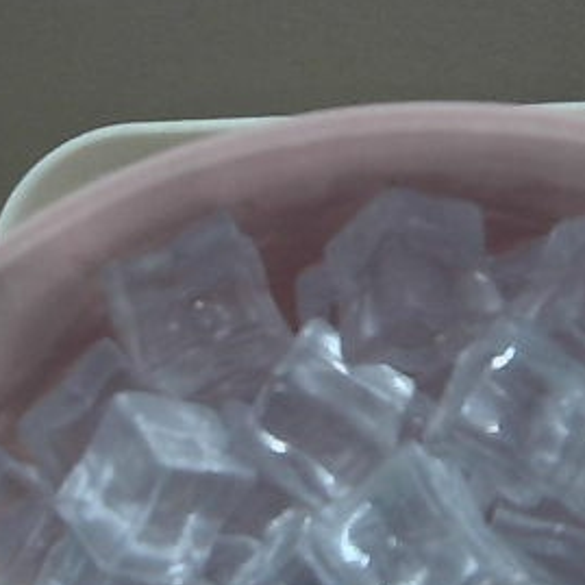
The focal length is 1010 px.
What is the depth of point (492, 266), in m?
0.166
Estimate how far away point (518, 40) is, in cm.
22.3
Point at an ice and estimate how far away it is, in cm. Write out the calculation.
Location: (157, 481)
Opposite edges: (108, 569), (201, 406)
Size in the image = sqrt((201 - 108)^2 + (569 - 406)^2) = 188 px
Real size: about 3.1 cm
Distance = focal length * real size / size in the image = 1010 * 3.1 / 188 = 16.7 cm
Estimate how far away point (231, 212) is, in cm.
16.5
